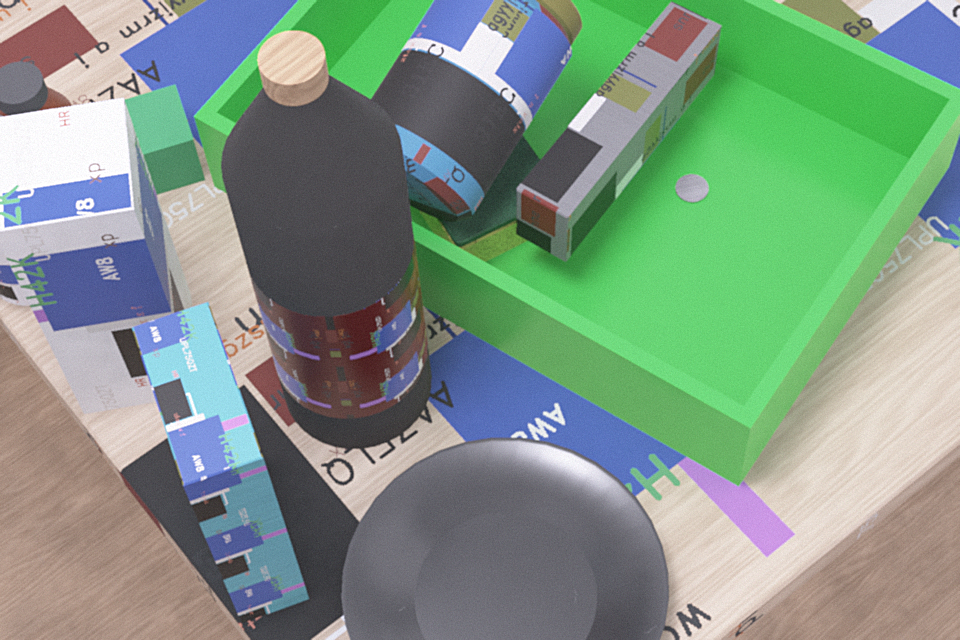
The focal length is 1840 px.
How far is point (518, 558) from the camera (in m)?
1.028
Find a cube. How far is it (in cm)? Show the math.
Location: (165, 139)
Edge pixels: (149, 92), (181, 187)
Size in pixels = sqrt((181 - 149)^2 + (187 - 92)^2) = 100 px
Physical size: about 6.3 cm
Depth = focal length * physical size / size in pixels = 1840 * 6.3 / 100 = 115.9 cm
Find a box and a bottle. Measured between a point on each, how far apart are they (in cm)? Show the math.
Box: pixel (616, 131), depth: about 107.2 cm
Bottle: pixel (330, 248), depth: about 88.0 cm
Offset in the image plane: about 16.8 cm
Depth offset = 107.2 - 88.0 = 19.2 cm
Total distance = sqrt(offset in the image plane^2 + depth offset^2) = sqrt(16.8^2 + 19.2^2) = 25.5 cm
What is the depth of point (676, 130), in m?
1.168
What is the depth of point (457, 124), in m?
1.032
